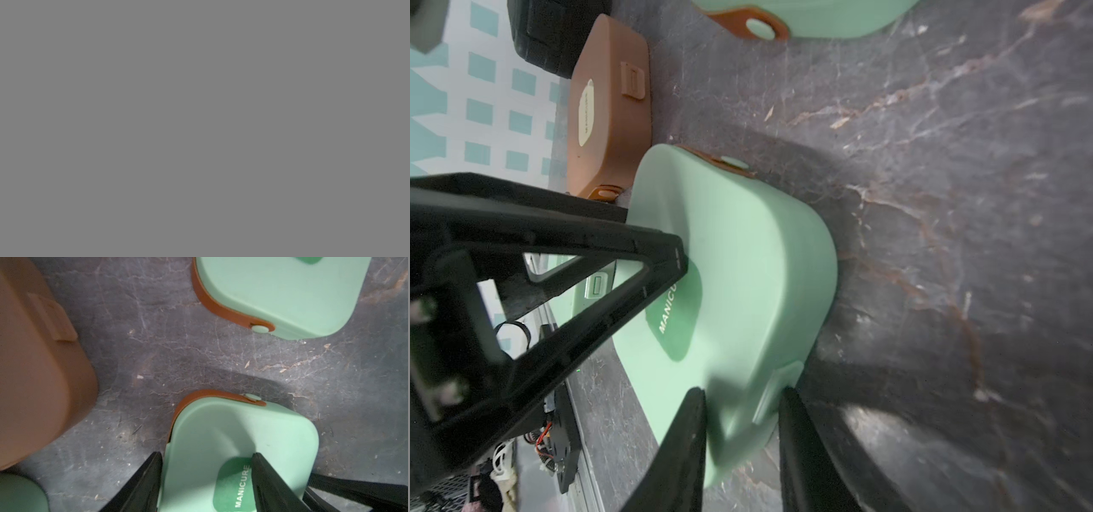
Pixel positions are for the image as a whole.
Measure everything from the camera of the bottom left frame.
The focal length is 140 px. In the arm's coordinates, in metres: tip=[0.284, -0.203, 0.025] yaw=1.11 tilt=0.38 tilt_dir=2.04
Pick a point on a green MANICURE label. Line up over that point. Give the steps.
Green MANICURE label: at (229, 477)
Going straight down, the gripper lands at: (205, 461)
Gap right in the picture ≈ 0.013 m
Gap up in the picture ≈ -0.007 m
Picture right, in the arm's axes = (cos(yaw), sin(yaw)) = (cos(1.11), sin(1.11)) = (0.445, 0.896)
Picture up, in the arm's axes = (-sin(yaw), cos(yaw)) = (-0.896, 0.445)
Move = gap right × picture right + gap up × picture up = 0.013 × (0.445, 0.896) + (-0.007) × (-0.896, 0.445) = (0.012, 0.009) m
Goal = tip + move = (0.284, -0.203) + (0.012, 0.009) = (0.296, -0.194) m
Distance to move = √(0.012² + 0.009²) = 0.015 m
Already lined up (within 0.02 m)? 0.015 < 0.02, so yes
